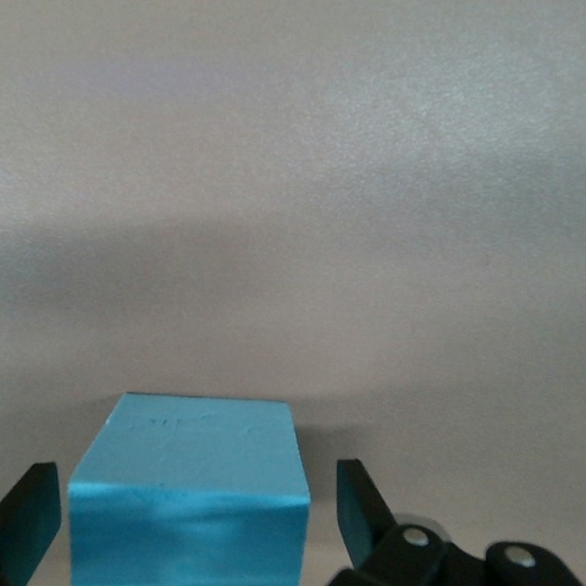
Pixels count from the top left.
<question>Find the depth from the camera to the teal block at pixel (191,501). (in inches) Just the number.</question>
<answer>4.7</answer>
